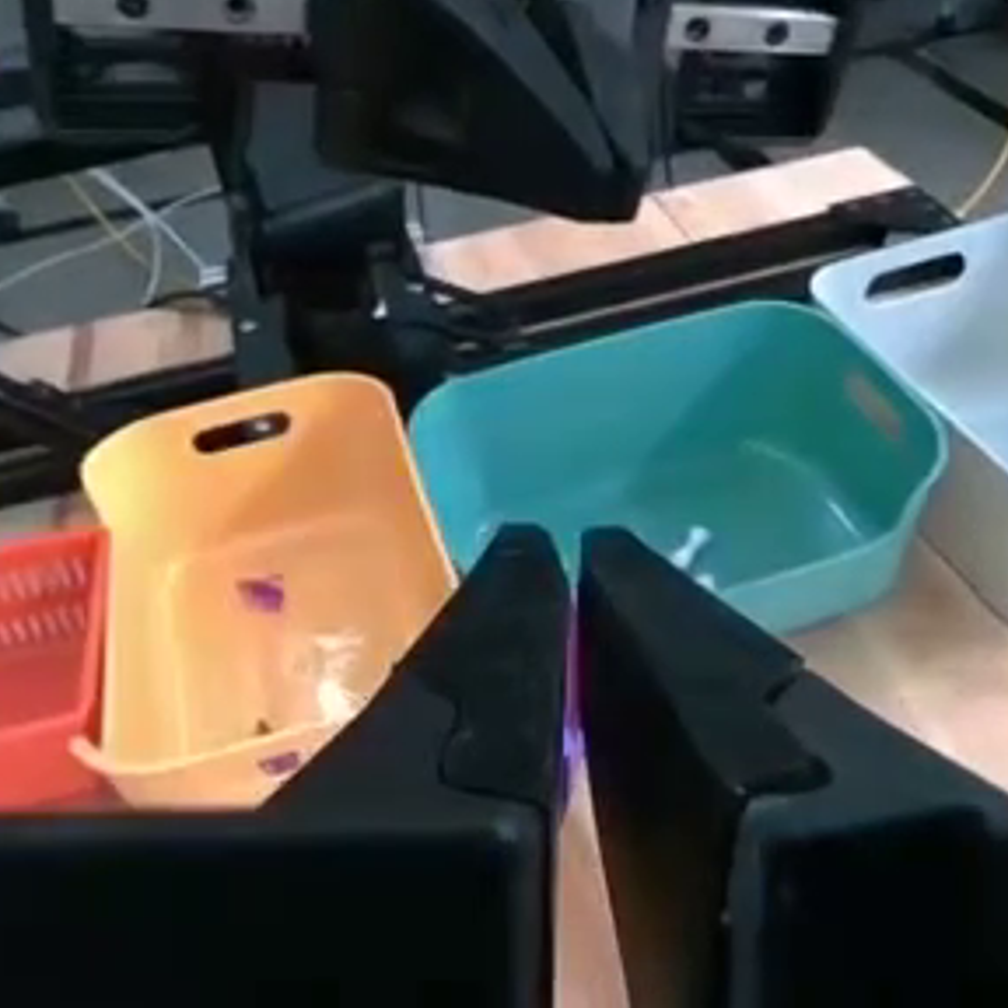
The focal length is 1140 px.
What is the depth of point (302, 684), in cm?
48.6
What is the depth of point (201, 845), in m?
0.03
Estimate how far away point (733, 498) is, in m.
0.54
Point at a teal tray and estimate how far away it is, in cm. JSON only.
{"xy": [726, 425], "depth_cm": 56.3}
